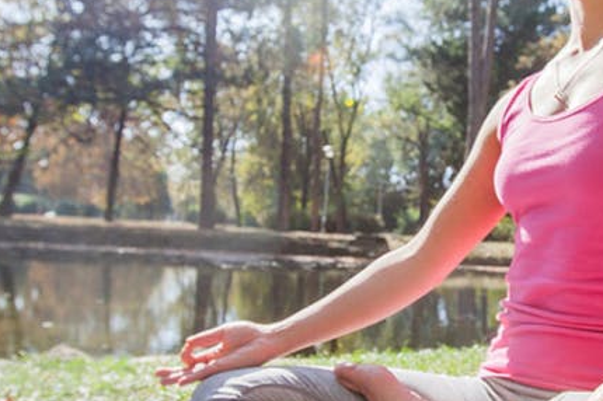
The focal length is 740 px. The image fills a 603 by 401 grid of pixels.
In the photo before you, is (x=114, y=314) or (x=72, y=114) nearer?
(x=114, y=314)

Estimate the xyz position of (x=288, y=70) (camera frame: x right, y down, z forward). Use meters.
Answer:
(-0.30, -3.75, 21.92)

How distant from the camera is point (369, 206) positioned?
32246 mm

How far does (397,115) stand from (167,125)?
8915 mm

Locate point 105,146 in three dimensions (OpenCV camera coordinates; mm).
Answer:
(-9932, -2771, 40797)

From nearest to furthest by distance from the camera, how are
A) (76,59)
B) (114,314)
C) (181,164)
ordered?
(114,314)
(76,59)
(181,164)

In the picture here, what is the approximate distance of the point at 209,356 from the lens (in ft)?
6.46

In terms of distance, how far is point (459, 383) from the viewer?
1714mm

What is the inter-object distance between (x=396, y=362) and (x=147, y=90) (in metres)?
18.3

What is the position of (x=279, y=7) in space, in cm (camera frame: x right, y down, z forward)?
(-53, -542, 2138)

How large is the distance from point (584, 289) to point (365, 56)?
26366 millimetres

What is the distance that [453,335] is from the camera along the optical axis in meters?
7.59

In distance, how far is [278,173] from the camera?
28973 millimetres

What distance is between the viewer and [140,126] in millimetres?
31391

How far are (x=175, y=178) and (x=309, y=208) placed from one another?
15490mm

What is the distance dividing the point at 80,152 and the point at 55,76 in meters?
19.7

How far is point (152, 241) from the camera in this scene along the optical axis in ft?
64.3

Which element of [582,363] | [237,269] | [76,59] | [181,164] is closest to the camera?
[582,363]

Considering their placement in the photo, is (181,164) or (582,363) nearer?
(582,363)

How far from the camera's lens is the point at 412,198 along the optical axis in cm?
2951

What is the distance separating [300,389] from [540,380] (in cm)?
59

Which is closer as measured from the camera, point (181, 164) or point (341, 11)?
point (341, 11)

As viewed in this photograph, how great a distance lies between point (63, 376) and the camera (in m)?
4.35
